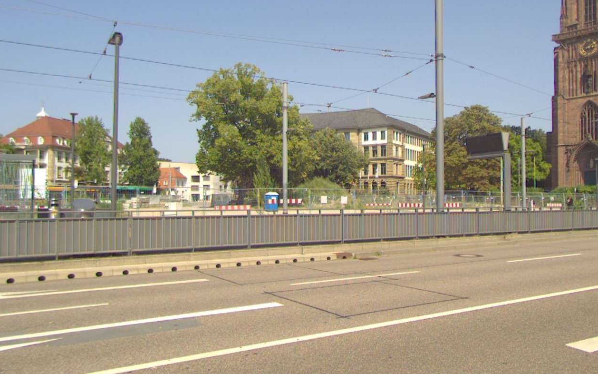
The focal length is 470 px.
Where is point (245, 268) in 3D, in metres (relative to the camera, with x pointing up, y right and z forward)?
(-1.64, -1.13, 9.88)

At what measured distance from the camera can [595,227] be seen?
1982 cm

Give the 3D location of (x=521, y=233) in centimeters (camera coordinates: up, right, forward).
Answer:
(-161, 809, 1707)

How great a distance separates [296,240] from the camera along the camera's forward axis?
41.2 ft

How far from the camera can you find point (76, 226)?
967 centimetres

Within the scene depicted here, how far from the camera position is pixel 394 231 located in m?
14.2

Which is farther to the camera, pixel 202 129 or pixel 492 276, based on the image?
pixel 202 129

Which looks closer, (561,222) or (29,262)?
(29,262)

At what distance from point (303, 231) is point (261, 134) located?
184ft

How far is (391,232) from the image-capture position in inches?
552

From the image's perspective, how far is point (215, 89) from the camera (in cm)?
7094

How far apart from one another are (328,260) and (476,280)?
3.89 meters

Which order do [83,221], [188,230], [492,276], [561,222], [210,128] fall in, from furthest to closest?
[210,128], [561,222], [188,230], [83,221], [492,276]

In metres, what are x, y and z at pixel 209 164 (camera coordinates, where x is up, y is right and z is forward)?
(3.12, -12.93, 67.77)

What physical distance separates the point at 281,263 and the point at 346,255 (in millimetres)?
2337

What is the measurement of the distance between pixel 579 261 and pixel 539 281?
11.1ft

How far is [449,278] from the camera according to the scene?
821cm

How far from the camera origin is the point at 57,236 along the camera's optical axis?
9.48m

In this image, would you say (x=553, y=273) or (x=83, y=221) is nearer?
(x=553, y=273)

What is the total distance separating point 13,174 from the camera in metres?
18.3

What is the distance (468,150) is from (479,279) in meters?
11.5

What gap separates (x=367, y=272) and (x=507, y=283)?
2.47 m

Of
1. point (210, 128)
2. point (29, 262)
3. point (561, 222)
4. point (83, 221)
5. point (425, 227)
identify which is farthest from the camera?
point (210, 128)
